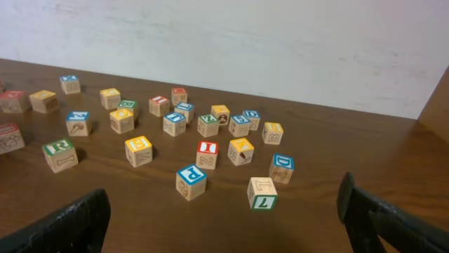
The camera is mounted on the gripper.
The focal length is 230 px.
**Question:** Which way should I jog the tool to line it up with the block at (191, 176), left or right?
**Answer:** left

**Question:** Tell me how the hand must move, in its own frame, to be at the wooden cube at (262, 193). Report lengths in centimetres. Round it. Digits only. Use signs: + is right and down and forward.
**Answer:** 5, 12, 15

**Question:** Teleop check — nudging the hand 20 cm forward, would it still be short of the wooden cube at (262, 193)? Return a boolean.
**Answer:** false

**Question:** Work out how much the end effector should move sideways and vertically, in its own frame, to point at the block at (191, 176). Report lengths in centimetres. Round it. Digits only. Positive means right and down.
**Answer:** -4, 11

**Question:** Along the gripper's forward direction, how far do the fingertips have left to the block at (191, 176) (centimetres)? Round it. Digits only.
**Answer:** 17

